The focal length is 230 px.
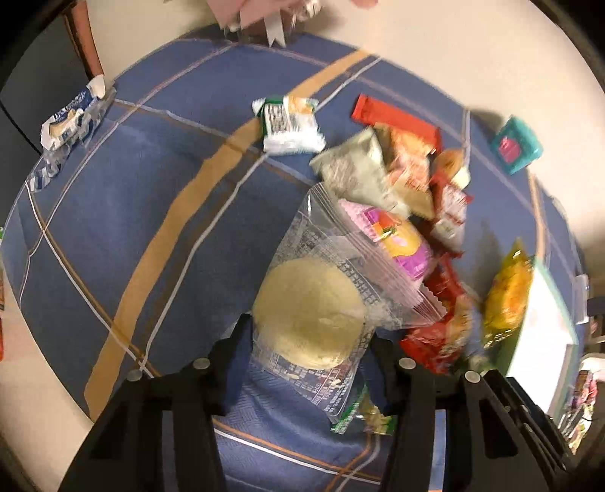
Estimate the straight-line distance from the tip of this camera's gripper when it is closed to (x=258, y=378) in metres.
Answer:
0.059

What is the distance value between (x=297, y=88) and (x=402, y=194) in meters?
0.194

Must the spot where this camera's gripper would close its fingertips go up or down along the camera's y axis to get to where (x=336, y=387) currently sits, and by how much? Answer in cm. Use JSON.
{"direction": "down", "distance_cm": 3.2}

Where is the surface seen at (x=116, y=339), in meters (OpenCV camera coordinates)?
(-0.152, 0.065, 0.138)

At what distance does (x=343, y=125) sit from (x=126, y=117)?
289mm

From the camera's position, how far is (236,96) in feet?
0.729

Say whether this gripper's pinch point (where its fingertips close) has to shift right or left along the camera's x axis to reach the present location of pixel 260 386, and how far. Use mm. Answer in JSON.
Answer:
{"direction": "left", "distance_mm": 29}

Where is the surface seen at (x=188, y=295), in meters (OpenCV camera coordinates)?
(-0.084, 0.026, 0.157)

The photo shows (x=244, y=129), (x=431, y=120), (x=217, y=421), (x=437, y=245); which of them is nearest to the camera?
(x=217, y=421)

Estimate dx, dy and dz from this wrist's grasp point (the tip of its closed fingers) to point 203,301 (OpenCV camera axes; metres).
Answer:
(-0.071, -0.005, 0.026)

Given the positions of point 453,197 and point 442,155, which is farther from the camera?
point 442,155

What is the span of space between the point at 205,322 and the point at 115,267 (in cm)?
9.9

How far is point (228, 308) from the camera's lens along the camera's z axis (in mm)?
158

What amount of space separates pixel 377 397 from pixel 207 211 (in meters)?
0.174

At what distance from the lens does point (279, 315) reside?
10.4cm

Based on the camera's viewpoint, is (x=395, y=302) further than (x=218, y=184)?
No

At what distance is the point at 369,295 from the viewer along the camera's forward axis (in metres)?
0.099

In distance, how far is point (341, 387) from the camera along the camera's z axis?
0.361ft

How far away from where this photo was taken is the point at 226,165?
19.1cm

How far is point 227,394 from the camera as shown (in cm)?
6.4

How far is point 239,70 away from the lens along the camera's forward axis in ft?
0.796

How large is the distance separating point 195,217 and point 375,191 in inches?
5.61

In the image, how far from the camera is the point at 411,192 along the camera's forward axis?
176 millimetres

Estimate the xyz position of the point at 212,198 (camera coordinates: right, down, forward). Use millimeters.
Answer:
(-75, -52, 180)

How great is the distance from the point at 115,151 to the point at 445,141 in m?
0.422

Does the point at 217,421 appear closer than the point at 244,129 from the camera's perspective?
Yes

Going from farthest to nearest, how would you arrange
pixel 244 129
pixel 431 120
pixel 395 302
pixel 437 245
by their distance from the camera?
pixel 431 120
pixel 244 129
pixel 437 245
pixel 395 302
